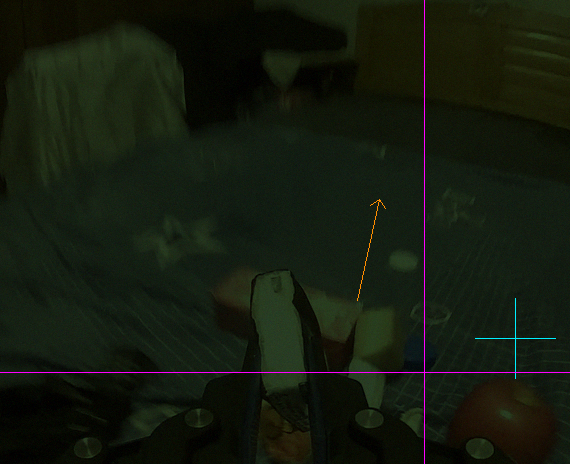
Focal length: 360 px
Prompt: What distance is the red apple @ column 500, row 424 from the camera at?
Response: ~6.4 inches.

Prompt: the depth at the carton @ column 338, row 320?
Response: ~11.7 inches.

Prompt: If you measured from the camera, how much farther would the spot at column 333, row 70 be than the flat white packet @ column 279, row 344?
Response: ~63.5 inches.

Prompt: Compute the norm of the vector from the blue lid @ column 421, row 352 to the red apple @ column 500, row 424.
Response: ~4.7 inches.

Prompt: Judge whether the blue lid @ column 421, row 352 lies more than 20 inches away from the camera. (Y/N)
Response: N.

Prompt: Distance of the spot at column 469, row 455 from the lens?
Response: ~2.5 inches.

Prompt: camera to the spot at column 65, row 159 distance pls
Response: ~45.2 inches.

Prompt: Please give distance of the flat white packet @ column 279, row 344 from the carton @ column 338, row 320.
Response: ~7.4 inches.

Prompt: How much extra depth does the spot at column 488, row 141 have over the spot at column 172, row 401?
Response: ~29.1 inches.

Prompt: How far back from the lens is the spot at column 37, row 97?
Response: ~40.4 inches.

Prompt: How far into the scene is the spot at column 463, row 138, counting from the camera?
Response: ~40.1 inches.

